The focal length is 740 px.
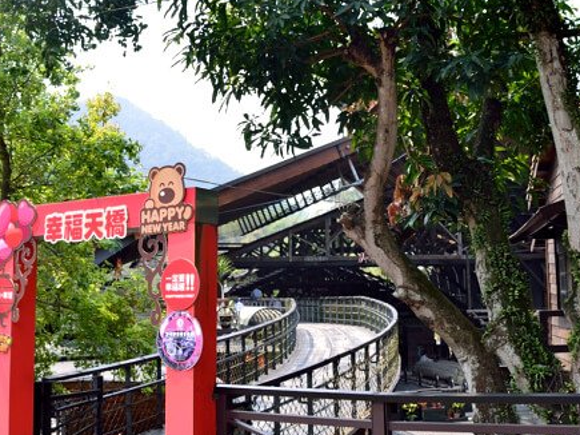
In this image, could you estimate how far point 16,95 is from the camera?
13034 mm

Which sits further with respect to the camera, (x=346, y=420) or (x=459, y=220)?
(x=459, y=220)

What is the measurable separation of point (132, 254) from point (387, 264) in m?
18.1

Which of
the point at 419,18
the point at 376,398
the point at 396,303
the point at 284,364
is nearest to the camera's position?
the point at 376,398

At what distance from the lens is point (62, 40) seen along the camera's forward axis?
9.47m

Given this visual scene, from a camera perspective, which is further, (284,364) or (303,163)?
(303,163)

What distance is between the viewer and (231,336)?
12.5 metres

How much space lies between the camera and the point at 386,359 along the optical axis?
14.6 m

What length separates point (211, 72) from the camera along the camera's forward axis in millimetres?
8325

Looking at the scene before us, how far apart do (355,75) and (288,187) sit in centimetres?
1903

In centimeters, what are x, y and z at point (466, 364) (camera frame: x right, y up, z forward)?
(184, -154, 777)

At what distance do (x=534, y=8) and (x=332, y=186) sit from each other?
22108 millimetres

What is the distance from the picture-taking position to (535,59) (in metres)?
7.32

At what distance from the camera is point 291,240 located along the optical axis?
28611mm

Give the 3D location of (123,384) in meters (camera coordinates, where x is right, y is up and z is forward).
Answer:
(-3.02, -3.03, 13.57)

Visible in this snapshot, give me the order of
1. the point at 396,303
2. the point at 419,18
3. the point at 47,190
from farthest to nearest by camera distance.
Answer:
the point at 396,303, the point at 47,190, the point at 419,18

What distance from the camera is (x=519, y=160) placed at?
996 cm

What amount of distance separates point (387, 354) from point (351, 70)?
7927 millimetres

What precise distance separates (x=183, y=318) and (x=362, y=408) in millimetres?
6682

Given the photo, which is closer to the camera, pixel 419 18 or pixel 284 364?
pixel 419 18

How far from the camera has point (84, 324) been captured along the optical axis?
13.4 meters

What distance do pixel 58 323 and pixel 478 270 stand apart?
8363mm

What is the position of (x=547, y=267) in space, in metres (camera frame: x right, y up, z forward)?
(6.26, -1.21, 17.95)
